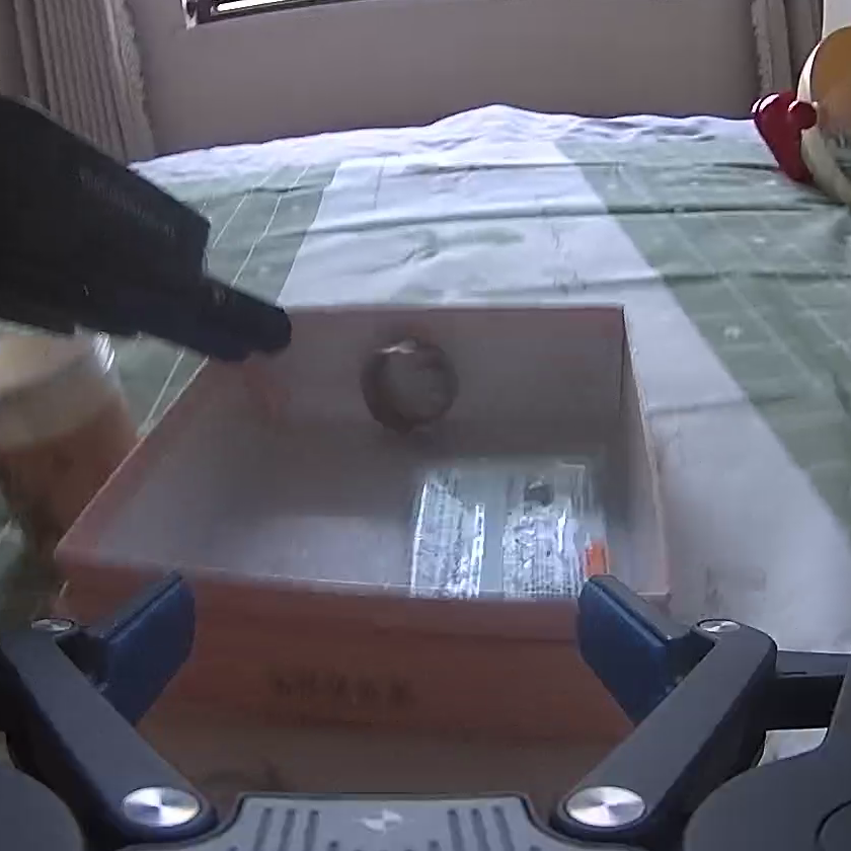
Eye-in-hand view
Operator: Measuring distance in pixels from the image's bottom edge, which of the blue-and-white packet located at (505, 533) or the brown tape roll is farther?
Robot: the brown tape roll
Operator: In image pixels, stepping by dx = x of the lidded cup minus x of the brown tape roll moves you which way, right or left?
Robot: left
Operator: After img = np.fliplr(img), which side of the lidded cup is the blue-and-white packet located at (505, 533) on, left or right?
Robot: left
